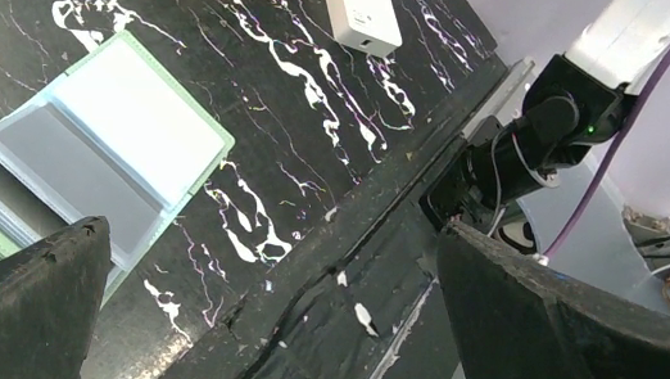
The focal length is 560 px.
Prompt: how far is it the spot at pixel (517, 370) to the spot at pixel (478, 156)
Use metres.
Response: 0.446 m

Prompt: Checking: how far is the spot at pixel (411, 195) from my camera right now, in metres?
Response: 0.492 m

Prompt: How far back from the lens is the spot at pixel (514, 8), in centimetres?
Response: 73.5 cm

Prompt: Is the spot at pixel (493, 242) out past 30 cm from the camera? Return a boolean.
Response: false

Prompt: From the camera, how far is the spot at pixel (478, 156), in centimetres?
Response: 53.6 cm

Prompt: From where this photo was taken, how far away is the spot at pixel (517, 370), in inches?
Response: 4.2 in

